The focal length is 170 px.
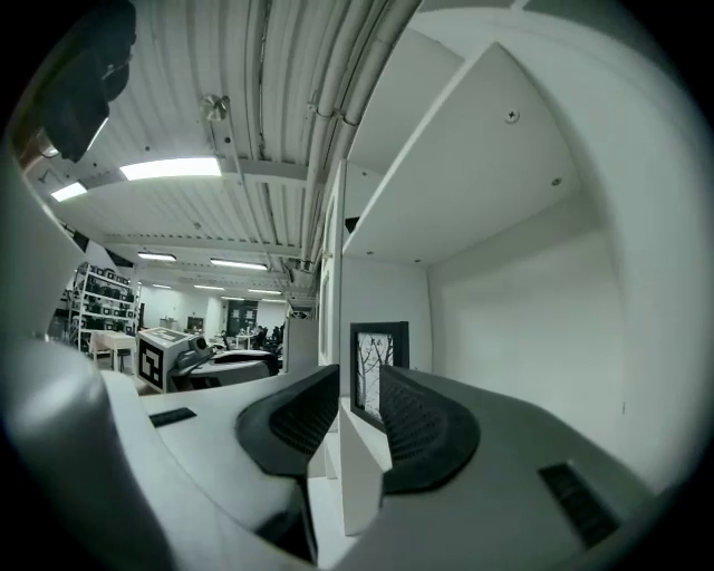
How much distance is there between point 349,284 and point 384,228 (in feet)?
0.516

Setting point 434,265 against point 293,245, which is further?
point 293,245

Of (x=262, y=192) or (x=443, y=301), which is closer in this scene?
(x=443, y=301)

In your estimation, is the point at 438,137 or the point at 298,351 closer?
the point at 438,137

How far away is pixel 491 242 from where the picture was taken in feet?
0.942

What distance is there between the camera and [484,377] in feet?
0.901

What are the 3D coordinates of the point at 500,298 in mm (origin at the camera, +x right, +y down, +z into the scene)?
(269, 27, 268)

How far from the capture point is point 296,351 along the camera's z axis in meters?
2.315

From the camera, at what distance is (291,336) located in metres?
2.344

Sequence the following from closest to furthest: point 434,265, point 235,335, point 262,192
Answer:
1. point 434,265
2. point 262,192
3. point 235,335

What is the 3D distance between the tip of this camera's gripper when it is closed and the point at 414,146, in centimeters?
19.6

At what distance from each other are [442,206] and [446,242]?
122 millimetres

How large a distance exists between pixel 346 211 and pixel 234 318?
4089 millimetres

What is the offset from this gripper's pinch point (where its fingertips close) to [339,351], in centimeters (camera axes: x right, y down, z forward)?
(-3.6, 9.0, 23.5)

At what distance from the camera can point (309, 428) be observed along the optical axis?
6.7 centimetres

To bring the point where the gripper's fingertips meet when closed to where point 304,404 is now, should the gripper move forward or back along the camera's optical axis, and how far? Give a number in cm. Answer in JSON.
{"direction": "back", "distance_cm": 4.0}

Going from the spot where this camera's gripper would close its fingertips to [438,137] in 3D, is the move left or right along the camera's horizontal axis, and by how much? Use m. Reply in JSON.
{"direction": "right", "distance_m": 0.079}

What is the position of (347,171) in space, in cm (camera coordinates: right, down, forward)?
(-3.9, -34.6, 45.9)

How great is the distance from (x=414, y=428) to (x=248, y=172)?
79.57 inches

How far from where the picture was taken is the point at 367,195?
0.461 metres

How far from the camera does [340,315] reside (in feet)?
1.181

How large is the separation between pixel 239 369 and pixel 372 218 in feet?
0.908

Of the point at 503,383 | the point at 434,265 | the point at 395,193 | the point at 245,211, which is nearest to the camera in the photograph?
the point at 395,193

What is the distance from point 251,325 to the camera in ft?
11.041

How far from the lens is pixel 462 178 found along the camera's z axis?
0.161 m

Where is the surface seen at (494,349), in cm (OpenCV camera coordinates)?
(26.3, 12.8, 26.6)

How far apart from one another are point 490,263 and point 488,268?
1.0 cm
